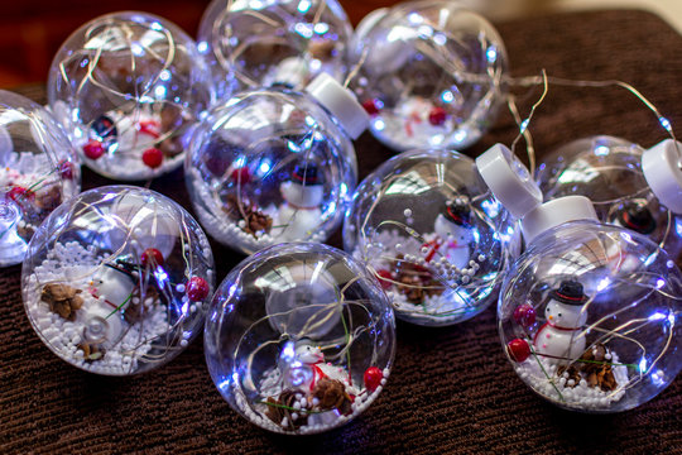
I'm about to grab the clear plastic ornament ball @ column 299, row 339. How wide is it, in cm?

Roughly 7.8 centimetres.

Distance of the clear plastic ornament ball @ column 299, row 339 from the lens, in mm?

That's 419 millimetres.

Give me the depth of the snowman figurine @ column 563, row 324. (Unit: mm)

About 435 millimetres.

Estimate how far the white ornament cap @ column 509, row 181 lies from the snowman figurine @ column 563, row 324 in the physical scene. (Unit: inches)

Somewhere around 2.7 inches.

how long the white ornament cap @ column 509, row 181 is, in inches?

I make the white ornament cap @ column 509, row 181 about 1.3 inches.

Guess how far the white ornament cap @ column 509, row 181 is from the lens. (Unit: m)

I'd estimate 0.455 metres.

